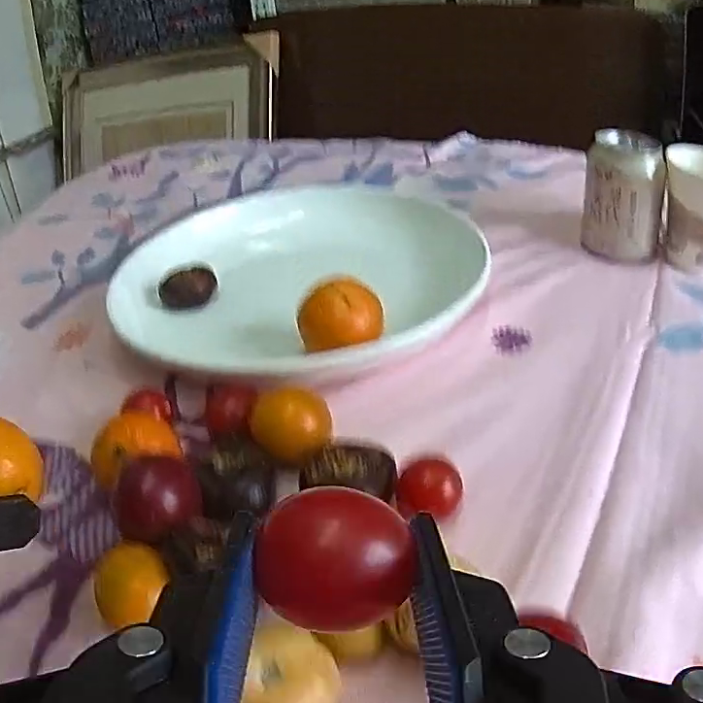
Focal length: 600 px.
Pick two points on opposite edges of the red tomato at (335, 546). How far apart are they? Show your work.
Physical size ≈ 2.8 cm
Opposite edges: (335, 486), (335, 631)
Size in the image = 631 − 486 = 145 px
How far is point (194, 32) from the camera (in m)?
1.32
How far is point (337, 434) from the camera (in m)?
0.30
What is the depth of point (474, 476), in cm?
27.3
